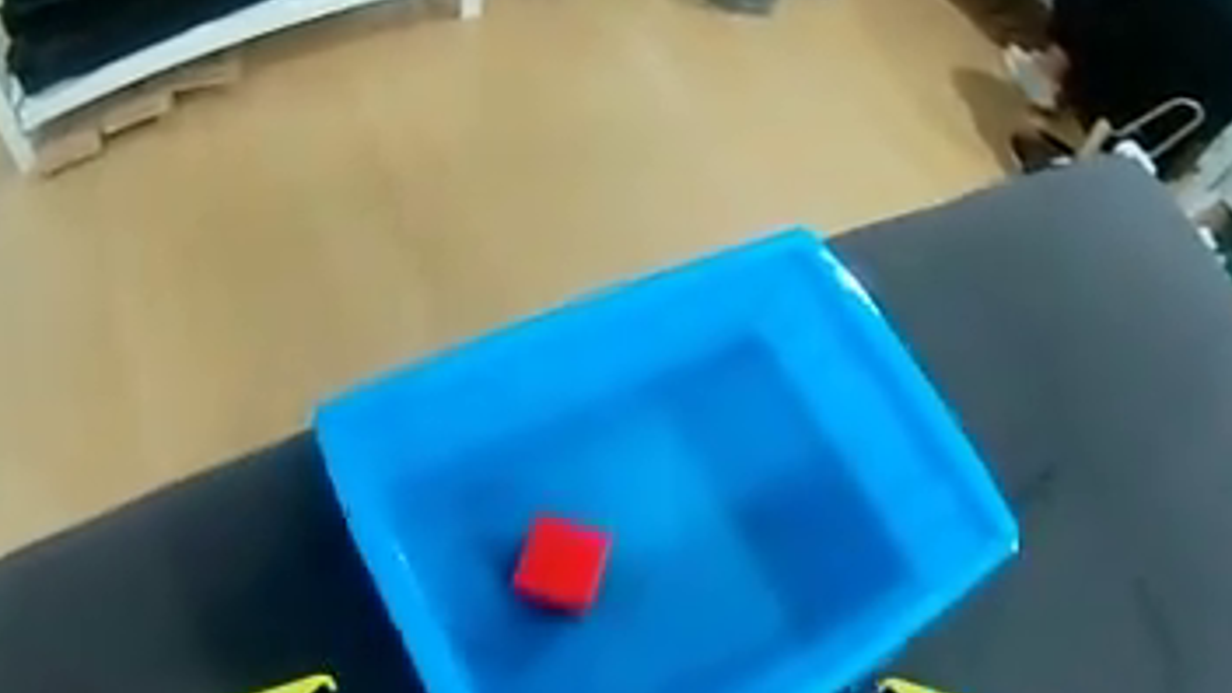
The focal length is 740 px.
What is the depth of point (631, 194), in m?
1.365
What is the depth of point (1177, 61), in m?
1.127
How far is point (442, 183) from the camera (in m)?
1.307
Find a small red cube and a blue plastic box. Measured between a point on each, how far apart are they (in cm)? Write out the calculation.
Small red cube: at (558, 572), depth: about 26.9 cm
Blue plastic box: at (729, 407), depth: about 34.5 cm
Difference in the image plane: about 9.9 cm
Depth difference = 34.5 - 26.9 = 7.6 cm
Distance = sqrt(difference in the image plane^2 + depth difference^2) = sqrt(9.9^2 + 7.6^2) = 12.5 cm
